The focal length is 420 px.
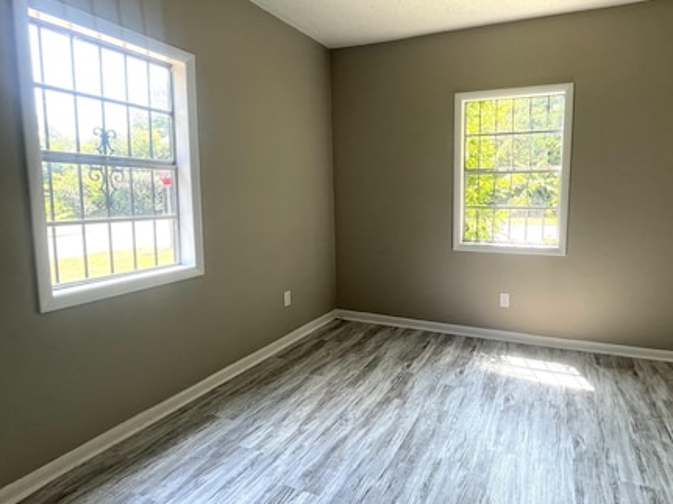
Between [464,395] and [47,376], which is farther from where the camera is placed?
[464,395]

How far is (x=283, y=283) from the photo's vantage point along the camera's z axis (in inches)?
146

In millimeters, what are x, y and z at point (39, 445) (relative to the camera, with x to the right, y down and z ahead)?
(-1344, 887, 2128)

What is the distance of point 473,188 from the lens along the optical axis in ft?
12.1

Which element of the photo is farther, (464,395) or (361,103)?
(361,103)

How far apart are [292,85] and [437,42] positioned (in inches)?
52.7

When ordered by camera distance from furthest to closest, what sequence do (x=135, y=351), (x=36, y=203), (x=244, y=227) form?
(x=244, y=227) > (x=135, y=351) > (x=36, y=203)

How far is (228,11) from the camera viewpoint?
2.97 meters

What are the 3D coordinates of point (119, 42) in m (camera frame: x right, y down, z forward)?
(-1.14, -1.12, 2.37)

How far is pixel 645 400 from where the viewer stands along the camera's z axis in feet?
8.26

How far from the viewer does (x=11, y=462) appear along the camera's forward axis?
2.03 m

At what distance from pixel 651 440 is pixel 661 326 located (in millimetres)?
1345

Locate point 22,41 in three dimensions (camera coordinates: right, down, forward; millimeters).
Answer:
(-1324, -904, 1943)

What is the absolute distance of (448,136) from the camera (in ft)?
12.1

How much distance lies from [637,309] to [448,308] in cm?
154

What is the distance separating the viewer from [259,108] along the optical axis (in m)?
3.31

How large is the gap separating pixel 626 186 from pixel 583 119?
627mm

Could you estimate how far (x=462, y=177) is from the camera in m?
3.71

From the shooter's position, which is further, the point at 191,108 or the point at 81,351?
the point at 191,108

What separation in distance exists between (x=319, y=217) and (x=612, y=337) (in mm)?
2785

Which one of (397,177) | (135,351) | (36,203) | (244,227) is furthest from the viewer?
(397,177)

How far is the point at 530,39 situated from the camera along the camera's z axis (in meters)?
3.24

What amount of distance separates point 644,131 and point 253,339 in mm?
3398
